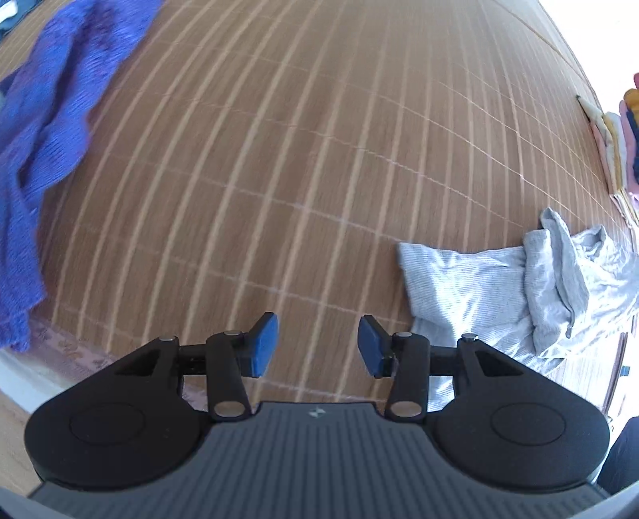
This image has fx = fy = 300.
Prompt: What's the distance between the surface at 368,305 and the surface at 306,314? Use a full sentence.
Response: A string stretched from the surface at 368,305 to the surface at 306,314 would measure 49 millimetres.

Prompt: Tell me the distance from the viewpoint to the surface at 368,305. Use a full sentence.
Response: The camera's distance to the surface at 368,305 comes out to 230 millimetres.

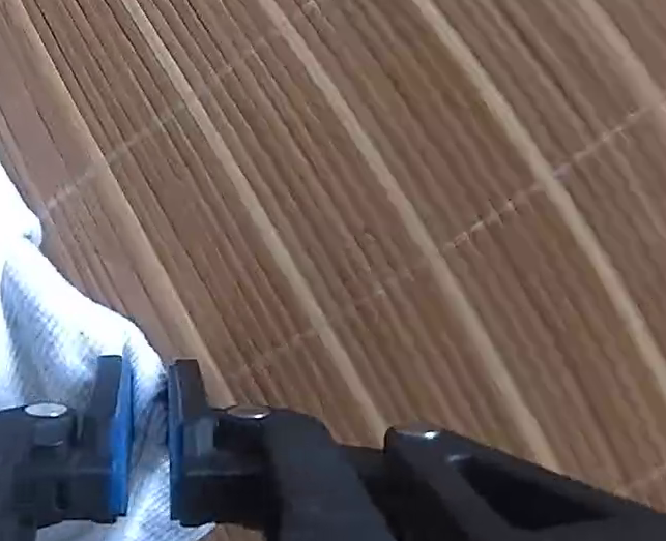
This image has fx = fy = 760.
Prompt: What's the distance between the surface at 105,448 and the surface at 54,46? Use a full sentence.
Response: A string stretched from the surface at 105,448 to the surface at 54,46 would measure 127 millimetres.

Prompt: Tell me the distance from the viewpoint to the surface at 105,448. Use a full sentence.
Response: The camera's distance to the surface at 105,448 comes out to 100 millimetres.

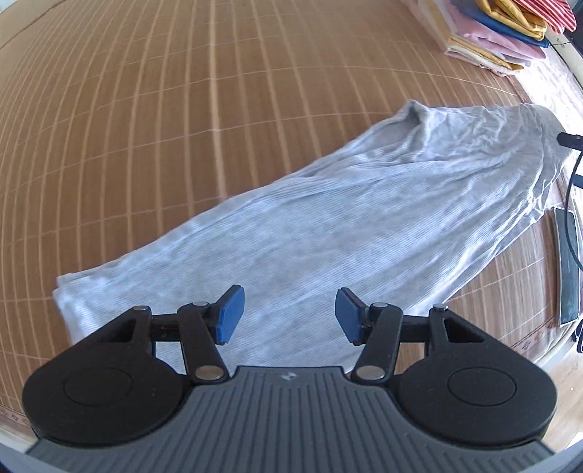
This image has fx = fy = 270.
Prompt: What's the distance between the surface at 331,381 and the surface at 388,58? Use a full sentence.
Response: A string stretched from the surface at 331,381 to the surface at 388,58 would measure 346 millimetres.

Prompt: Tell me the distance from the viewpoint to the surface at 137,349. Use a full sentence.
Response: The camera's distance to the surface at 137,349 comes out to 67 millimetres.

